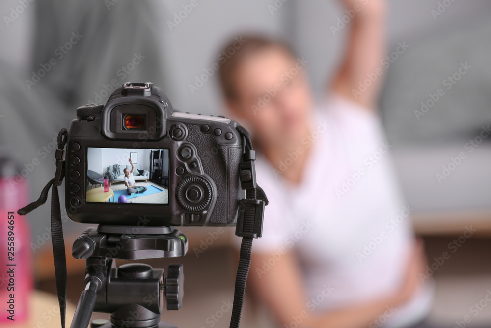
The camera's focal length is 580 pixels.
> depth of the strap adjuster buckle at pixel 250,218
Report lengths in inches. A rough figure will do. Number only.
19
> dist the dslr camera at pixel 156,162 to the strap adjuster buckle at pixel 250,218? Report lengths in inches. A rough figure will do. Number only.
4
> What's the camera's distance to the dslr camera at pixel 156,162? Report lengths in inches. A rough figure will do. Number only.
19
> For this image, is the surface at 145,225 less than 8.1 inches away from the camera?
No.
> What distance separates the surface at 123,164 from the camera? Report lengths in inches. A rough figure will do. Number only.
19
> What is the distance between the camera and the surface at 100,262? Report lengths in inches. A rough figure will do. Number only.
19
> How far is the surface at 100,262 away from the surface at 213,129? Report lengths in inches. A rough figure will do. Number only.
6
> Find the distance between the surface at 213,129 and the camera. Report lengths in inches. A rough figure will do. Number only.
19
